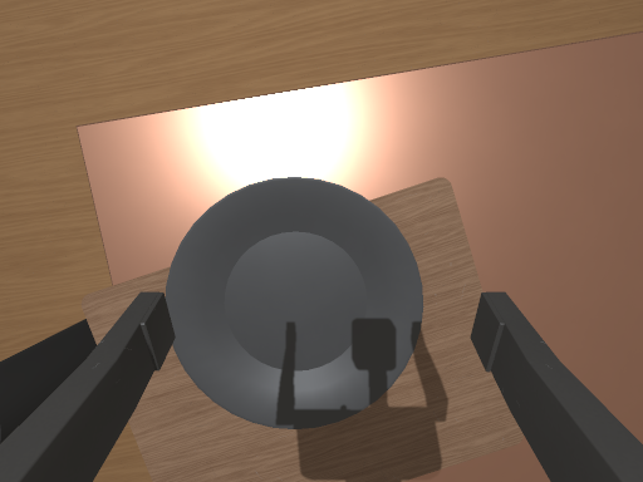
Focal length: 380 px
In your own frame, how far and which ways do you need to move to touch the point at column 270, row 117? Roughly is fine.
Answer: Left by 6 centimetres; up by 0 centimetres; forward by 31 centimetres
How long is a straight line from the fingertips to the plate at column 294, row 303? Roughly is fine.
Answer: 28 centimetres
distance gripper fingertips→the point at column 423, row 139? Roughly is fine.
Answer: 32 centimetres
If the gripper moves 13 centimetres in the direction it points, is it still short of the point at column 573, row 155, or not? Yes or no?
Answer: Yes
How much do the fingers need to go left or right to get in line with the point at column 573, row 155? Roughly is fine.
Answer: Right by 26 centimetres
